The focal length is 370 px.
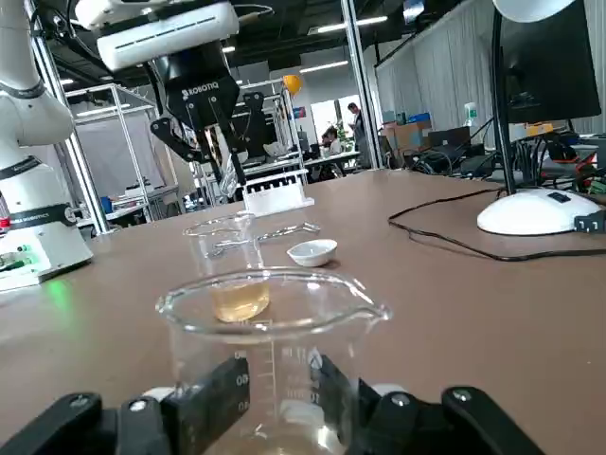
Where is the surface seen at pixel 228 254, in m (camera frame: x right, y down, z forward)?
(-0.077, 0.026, 0.373)

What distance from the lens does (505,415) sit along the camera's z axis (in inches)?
3.98

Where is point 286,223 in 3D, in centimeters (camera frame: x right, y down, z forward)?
(-4.1, -1.4, 83.8)

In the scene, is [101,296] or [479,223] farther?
[101,296]

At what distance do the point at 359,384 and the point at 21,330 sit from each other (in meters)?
0.554

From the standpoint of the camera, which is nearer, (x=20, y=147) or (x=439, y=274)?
(x=439, y=274)

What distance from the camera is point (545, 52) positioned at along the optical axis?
0.935m

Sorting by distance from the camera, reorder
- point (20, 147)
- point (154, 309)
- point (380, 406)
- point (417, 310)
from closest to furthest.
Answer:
1. point (380, 406)
2. point (417, 310)
3. point (154, 309)
4. point (20, 147)

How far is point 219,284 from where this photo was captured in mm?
182

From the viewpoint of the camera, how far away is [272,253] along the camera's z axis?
1.992 ft

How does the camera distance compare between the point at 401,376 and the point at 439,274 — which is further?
the point at 439,274

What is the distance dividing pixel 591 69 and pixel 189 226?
1094mm

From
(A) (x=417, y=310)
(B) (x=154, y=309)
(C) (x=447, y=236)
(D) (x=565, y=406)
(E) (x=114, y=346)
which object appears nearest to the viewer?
(D) (x=565, y=406)

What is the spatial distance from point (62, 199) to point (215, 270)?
663 millimetres

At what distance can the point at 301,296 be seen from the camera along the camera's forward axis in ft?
0.622

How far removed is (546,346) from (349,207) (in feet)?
2.110

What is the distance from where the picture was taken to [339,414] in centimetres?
12.0

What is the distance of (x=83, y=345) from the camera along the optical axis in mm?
402

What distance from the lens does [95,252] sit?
103.0 centimetres

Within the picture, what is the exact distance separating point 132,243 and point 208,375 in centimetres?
105.7

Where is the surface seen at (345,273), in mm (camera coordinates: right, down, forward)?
(50, 54, 450)

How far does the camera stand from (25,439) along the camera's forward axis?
0.308 ft

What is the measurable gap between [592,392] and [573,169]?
637 millimetres
